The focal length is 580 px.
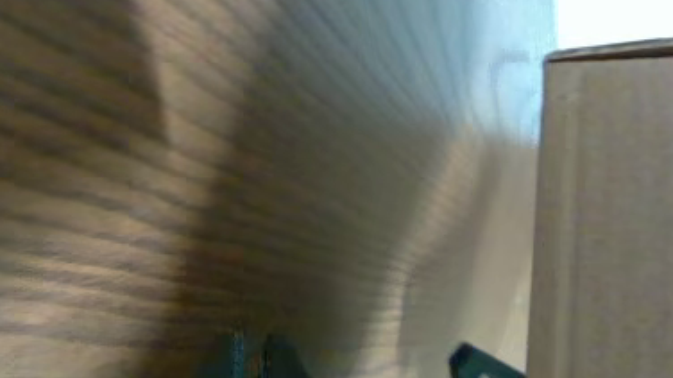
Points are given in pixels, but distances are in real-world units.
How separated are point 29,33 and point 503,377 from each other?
11.90 inches

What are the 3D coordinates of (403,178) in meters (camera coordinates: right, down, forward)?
(0.031, -0.006, 0.285)

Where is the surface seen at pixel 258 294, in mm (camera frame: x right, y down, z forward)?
(-25, 34, 186)

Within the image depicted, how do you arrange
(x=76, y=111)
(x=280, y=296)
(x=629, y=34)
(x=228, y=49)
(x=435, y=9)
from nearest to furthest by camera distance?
(x=76, y=111) → (x=228, y=49) → (x=280, y=296) → (x=435, y=9) → (x=629, y=34)

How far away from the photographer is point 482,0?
1.010 ft

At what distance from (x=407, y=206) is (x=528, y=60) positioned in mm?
236

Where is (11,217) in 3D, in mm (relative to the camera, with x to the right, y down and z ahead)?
(-55, 5, 92)

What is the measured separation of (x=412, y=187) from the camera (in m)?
0.303

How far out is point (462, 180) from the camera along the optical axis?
406 millimetres

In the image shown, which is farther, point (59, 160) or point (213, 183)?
point (213, 183)

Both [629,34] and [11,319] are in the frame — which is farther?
[629,34]

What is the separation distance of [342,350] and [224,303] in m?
0.131

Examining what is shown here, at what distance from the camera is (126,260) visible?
123 millimetres

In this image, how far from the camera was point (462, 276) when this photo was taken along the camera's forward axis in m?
0.531

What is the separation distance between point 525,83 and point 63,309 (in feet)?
1.494

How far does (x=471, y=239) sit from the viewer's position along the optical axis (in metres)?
0.508

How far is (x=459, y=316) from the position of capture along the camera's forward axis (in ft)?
1.895

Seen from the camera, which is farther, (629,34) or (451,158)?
(629,34)

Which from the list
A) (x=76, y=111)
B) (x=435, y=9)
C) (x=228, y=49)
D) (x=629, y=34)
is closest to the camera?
(x=76, y=111)

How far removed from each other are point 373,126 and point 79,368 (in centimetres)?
14.3

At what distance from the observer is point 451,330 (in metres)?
0.572

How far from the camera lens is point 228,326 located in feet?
0.575

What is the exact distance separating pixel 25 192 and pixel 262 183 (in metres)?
0.080
